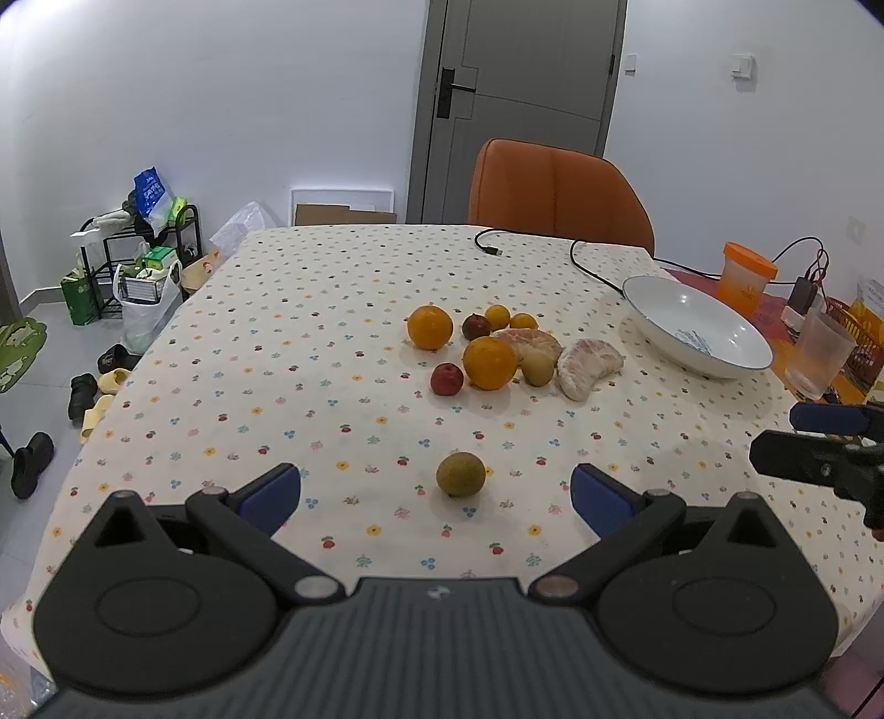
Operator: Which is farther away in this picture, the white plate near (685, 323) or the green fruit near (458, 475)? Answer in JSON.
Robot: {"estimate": "white plate"}
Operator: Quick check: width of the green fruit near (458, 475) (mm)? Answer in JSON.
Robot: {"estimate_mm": 28}
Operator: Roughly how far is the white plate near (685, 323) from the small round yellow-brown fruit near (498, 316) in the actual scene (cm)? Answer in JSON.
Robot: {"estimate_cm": 27}
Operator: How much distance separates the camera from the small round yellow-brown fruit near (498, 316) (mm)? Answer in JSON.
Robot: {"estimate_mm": 379}
